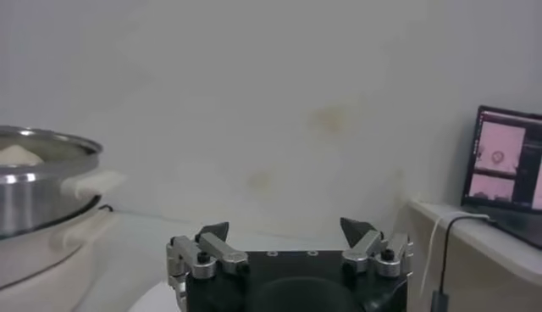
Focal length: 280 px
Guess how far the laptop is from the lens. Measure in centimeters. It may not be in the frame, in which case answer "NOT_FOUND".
66.4

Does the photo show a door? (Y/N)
N.

